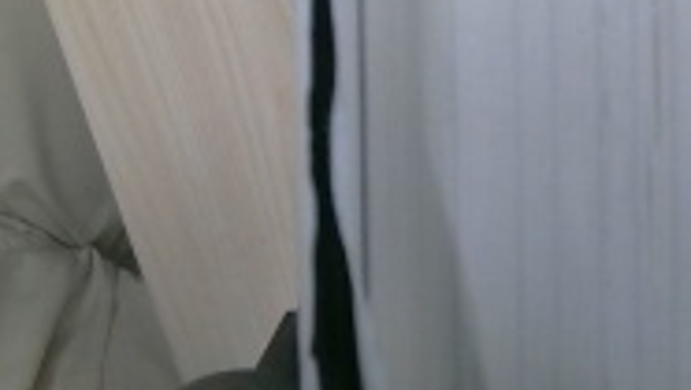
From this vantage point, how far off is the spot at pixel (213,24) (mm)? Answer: 304
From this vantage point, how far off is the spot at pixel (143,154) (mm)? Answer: 312
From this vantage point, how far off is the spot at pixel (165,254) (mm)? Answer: 312
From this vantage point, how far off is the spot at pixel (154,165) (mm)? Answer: 311
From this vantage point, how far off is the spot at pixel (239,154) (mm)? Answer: 303
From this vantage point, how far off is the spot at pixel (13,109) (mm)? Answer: 406
